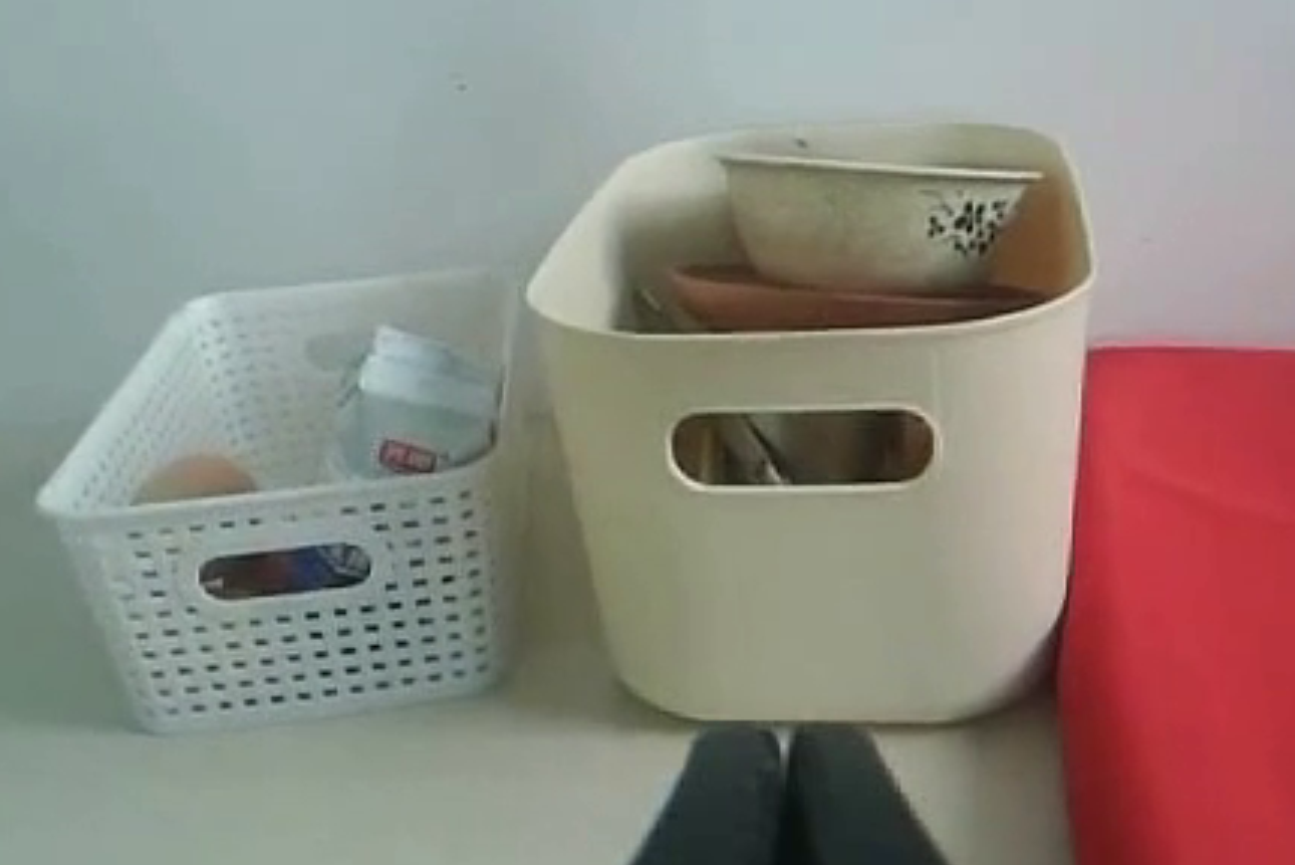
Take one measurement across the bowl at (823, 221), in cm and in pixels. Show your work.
Actual size ≈ 10.3 cm
Edge pixels: (732, 216), (1002, 234)
Size in the image = sqrt((1002 - 732)^2 + (234 - 216)^2) = 271 px
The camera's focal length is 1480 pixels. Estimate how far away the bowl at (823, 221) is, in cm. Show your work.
Depth = focal length * actual size / size in the image = 1480 * 10.3 / 271 = 56.3 cm
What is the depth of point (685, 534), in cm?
45.1
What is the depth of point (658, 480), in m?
0.443
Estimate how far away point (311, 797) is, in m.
0.479
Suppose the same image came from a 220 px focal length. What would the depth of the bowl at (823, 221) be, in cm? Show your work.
Depth = focal length * actual size / size in the image = 220 * 10.3 / 271 = 8.4 cm
